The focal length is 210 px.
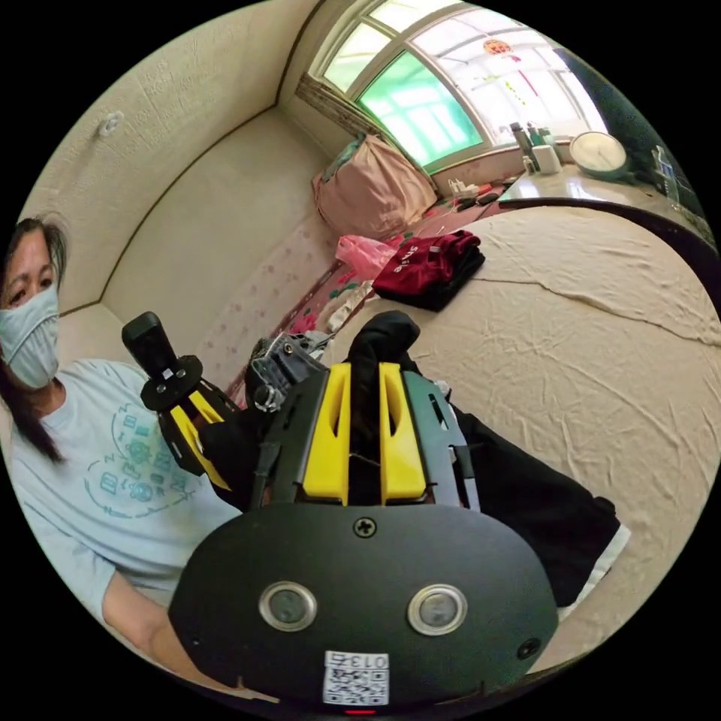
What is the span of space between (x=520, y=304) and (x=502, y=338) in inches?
3.94

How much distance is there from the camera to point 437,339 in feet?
1.558

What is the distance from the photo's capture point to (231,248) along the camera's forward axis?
1.773 m

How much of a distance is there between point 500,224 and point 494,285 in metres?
0.367

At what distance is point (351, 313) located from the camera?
2.813ft

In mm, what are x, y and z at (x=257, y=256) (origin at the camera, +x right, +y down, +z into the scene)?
(-1132, -1185, 1919)

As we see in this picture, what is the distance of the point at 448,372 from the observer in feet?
1.333

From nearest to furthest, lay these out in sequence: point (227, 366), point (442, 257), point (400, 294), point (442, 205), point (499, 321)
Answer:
point (499, 321) → point (442, 257) → point (400, 294) → point (442, 205) → point (227, 366)

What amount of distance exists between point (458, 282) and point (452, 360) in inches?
9.24

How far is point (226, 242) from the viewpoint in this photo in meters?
1.723

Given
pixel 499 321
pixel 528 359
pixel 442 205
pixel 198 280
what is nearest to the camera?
pixel 528 359

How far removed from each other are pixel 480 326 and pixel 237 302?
2408 mm

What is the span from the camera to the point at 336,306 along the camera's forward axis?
1.330 meters

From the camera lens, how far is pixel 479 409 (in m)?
0.322

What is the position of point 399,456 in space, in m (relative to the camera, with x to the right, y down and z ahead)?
(0.013, 0.031, 0.069)

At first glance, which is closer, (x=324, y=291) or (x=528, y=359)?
(x=528, y=359)

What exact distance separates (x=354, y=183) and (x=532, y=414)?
1.951 m

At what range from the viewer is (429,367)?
44.5 centimetres

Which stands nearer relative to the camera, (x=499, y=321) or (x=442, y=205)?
(x=499, y=321)

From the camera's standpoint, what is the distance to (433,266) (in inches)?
19.57

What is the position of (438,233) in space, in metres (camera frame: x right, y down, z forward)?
(0.426, -0.746, 0.993)

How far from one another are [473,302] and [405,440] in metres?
0.500
